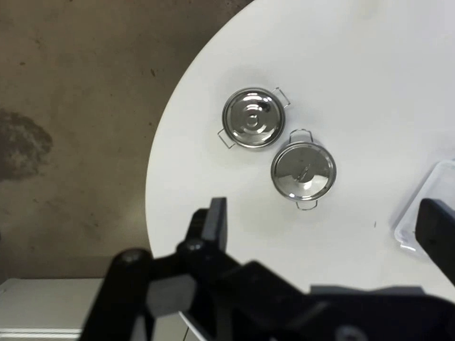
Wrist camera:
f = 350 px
**Question:** I want to know how far the lid at (302, 171) is from the camera. I need it in cm. Reply in plain English.
**Answer:** The lid at (302, 171) sits about 53cm away.

**Question:** Length of the straight line joining the spot at pixel (54, 120) and the lid at (302, 171)? I need it in cm. Reply in plain English.
**Answer:** I get 129cm.

**Question:** i need the depth for the spot at pixel (372, 328)
I need it in cm. Reply in plain English.
**Answer:** About 8cm from the camera.

**Question:** Estimate the camera's range to the spot at pixel (286, 123). I need it in cm. Reply in plain English.
**Answer:** Around 58cm.

**Question:** As seen in the photo, which lies farther from the camera: the spot at pixel (16, 215) or the spot at pixel (412, 242)? Reply in plain English.
**Answer:** The spot at pixel (16, 215), I'd say.

**Question:** Has the spot at pixel (30, 308) got more than 300cm of space between it and the camera? Answer yes or no.
**Answer:** no

